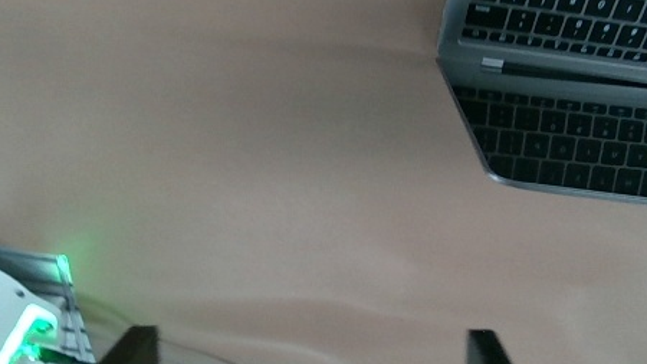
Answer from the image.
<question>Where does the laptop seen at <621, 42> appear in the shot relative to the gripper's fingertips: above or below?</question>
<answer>Above.</answer>
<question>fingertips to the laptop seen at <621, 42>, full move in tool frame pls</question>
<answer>Right by 19.6 cm / up by 10.4 cm / forward by 22.5 cm.</answer>
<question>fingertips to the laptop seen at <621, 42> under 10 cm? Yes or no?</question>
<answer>No.</answer>
